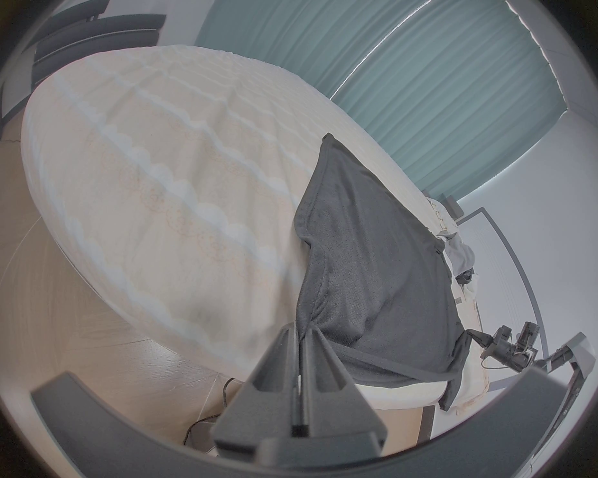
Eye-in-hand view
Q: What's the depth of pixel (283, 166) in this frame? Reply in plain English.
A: About 0.20 m.
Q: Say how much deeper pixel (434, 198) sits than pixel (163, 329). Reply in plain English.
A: Around 1.50 m, I think.
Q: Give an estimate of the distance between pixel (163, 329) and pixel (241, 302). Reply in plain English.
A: I get 0.05 m.
